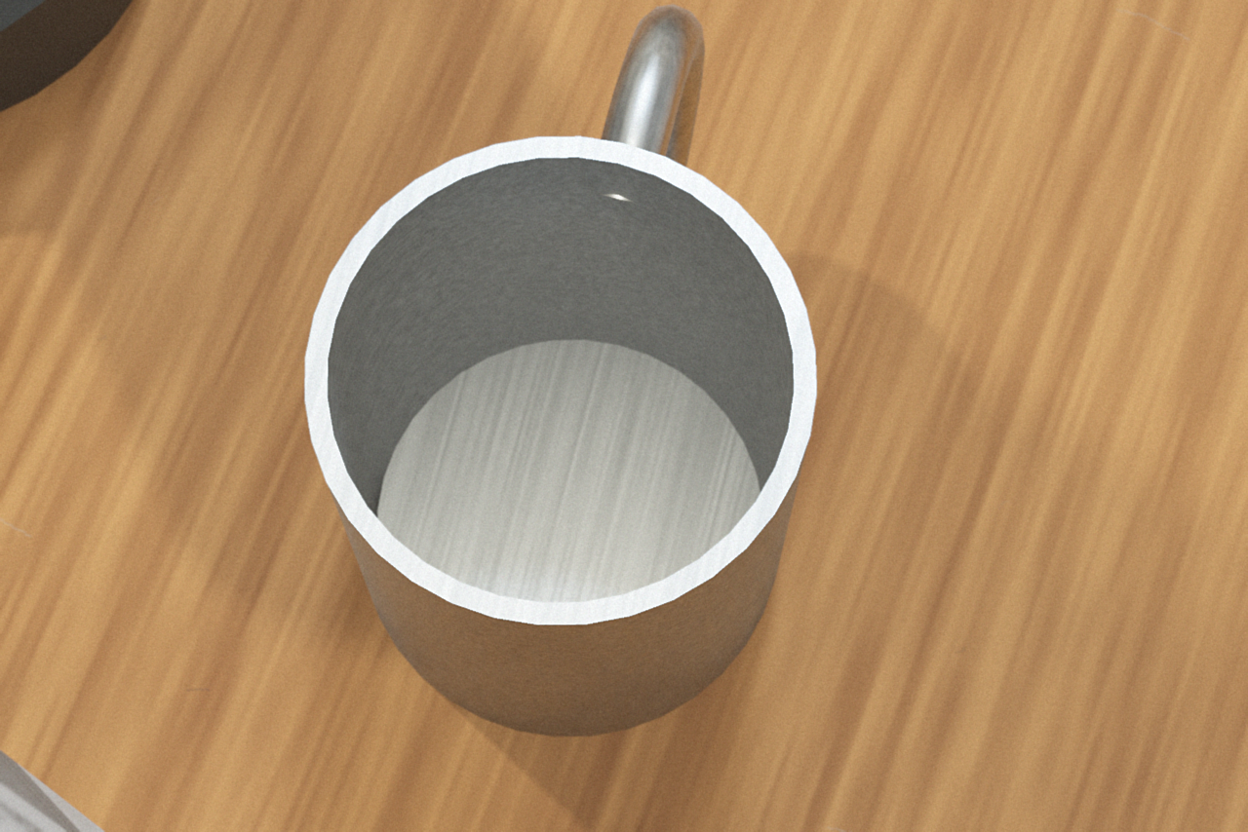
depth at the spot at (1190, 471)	0.47 m.
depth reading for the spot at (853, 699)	0.46 m.
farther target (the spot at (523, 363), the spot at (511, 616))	The spot at (523, 363).
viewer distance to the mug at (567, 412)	0.46 m.
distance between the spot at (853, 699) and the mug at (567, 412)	0.07 m.
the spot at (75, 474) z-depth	0.47 m.
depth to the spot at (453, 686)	0.44 m.
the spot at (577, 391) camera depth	0.47 m.
